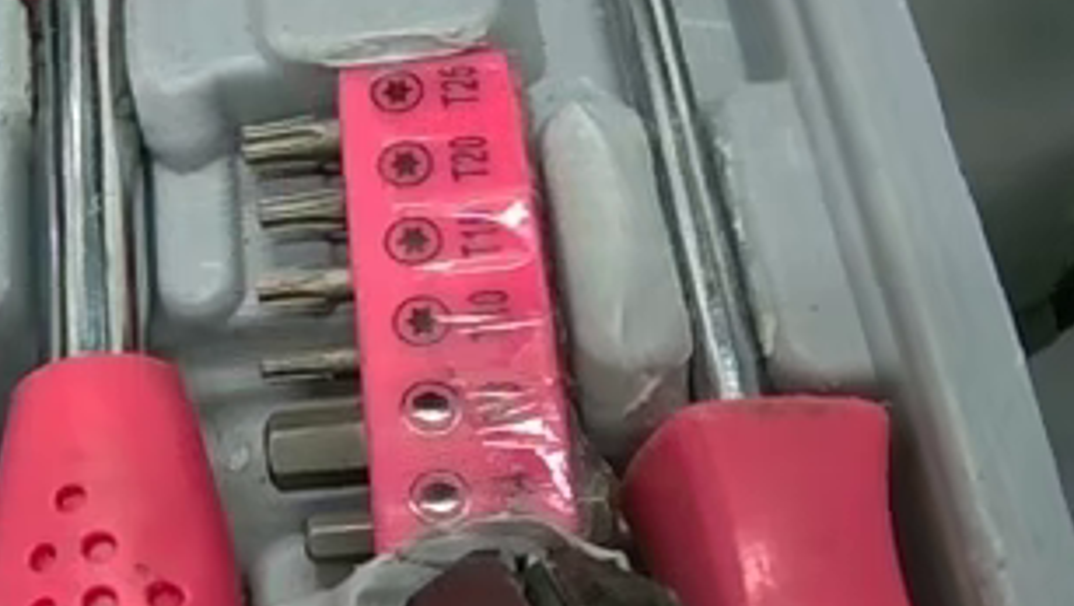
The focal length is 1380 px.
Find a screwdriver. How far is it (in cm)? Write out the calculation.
Position in the image: (757, 499)
Endpoints: (637, 542), (885, 468)
Apparent size = √((885 − 637)² + (542 − 468)²) = 259 px
Actual size ≈ 1.9 cm
Distance = focal length × actual size ÷ apparent size = 1380 × 1.9 ÷ 259 = 10.1 cm
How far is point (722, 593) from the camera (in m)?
0.099
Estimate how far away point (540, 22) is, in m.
0.127
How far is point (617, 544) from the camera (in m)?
0.108
